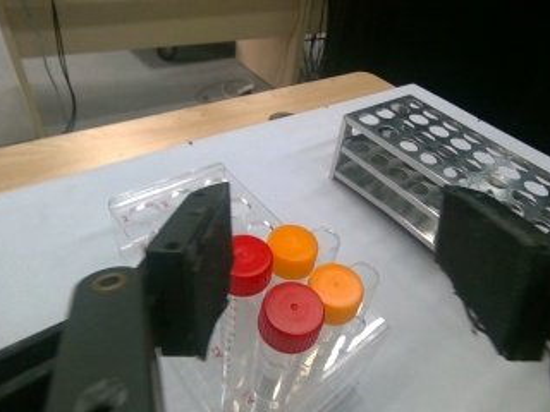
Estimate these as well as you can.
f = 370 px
The camera is separated from the orange-capped tube at x=291, y=241 by 148 millimetres.
The physical width of the red cap at x=293, y=311 comes out to 19 millimetres.
The distance between the lens and the red cap at x=293, y=311 is 118 millimetres.
